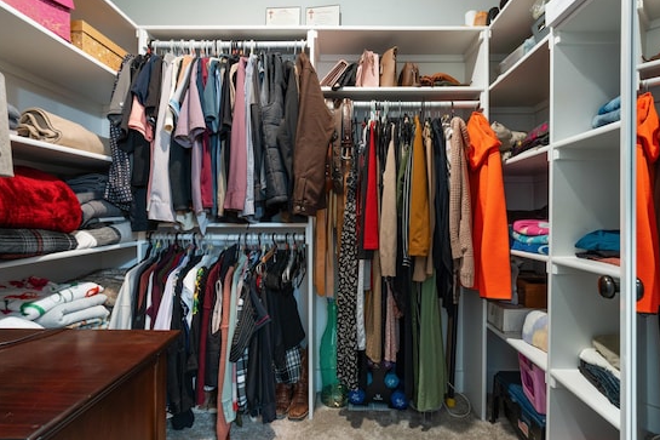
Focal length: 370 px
Estimate the actual length of the metal clothes rod seen at (x=227, y=45).
Answer: 0.79 m.
How far off is the metal clothes rod seen at (x=227, y=45) from whoever took this picture?
Answer: 1.89 m.
Pick the nearer of the brown boot seen at (x=300, y=393) and the white blanket seen at (x=74, y=312).
Answer: The white blanket.
